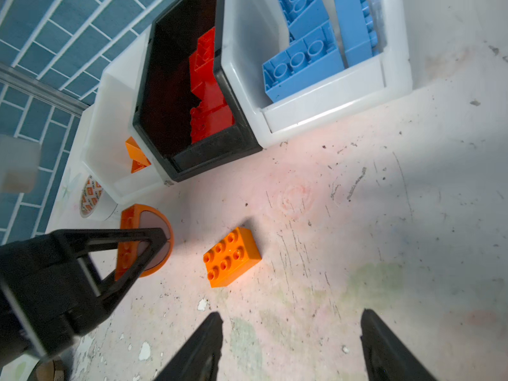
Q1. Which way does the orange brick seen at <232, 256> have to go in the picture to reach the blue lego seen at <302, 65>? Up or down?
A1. Up

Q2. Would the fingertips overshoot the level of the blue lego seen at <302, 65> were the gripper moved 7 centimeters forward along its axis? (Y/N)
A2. N

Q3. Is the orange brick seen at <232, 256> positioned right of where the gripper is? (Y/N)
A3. N

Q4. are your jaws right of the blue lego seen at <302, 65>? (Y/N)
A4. N

